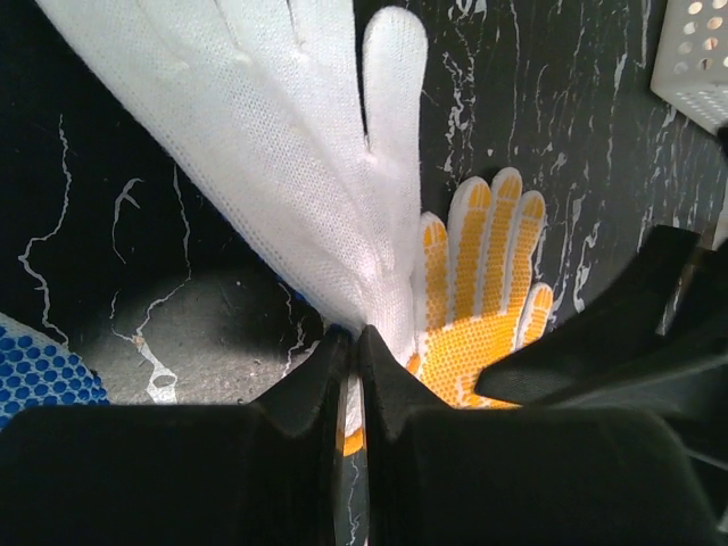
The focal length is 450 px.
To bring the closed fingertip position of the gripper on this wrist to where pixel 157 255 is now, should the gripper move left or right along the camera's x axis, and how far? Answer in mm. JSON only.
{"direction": "left", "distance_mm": 66}

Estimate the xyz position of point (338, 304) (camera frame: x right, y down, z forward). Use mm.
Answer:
(-6, 9, 152)

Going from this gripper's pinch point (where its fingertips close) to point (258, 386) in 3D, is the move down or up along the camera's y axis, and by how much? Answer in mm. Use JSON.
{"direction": "down", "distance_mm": 27}

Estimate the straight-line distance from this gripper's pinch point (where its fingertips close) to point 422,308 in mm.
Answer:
89

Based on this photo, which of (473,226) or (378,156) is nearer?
(378,156)

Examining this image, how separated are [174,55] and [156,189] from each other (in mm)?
41

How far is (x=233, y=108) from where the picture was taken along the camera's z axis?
0.464ft

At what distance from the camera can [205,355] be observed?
0.551 ft

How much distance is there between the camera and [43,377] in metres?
0.130

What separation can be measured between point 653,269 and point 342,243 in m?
0.143

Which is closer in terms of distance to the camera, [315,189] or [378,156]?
[315,189]

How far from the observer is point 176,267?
0.155m

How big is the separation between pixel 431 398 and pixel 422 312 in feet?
0.494

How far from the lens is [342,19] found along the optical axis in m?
0.163

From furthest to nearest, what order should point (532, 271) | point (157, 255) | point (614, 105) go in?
point (614, 105)
point (532, 271)
point (157, 255)

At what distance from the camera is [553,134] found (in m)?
0.292

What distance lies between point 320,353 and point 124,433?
80mm

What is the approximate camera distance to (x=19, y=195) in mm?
123

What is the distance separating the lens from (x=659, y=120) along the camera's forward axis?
1.313 feet

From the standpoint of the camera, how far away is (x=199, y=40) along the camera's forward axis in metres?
0.135

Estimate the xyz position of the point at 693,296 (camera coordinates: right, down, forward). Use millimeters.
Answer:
(147, 8, 192)

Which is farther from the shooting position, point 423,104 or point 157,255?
point 423,104

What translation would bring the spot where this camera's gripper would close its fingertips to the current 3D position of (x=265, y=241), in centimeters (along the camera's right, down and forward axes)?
(-3.0, -3.1, 0.2)

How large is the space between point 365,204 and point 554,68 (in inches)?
7.35

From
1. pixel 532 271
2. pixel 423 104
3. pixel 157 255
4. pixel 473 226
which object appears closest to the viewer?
pixel 157 255

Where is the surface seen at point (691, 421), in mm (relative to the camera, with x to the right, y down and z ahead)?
(124, 53, 162)

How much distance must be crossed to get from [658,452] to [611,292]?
20.2 cm
